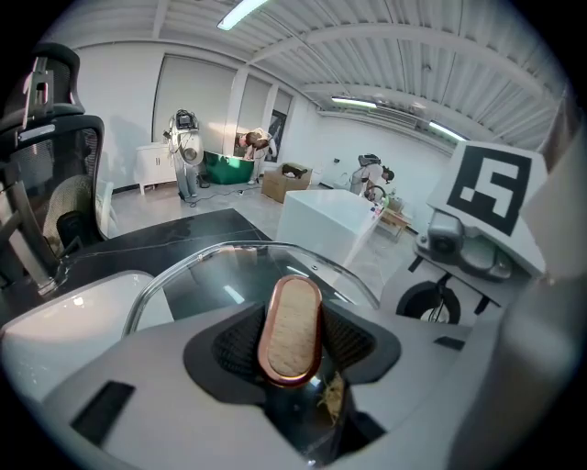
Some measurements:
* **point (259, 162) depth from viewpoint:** 9.9 ft
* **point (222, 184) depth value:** 8.3 ft
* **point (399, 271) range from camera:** 0.4 ft
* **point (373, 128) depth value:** 9.9 ft
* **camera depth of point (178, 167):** 4.9 ft
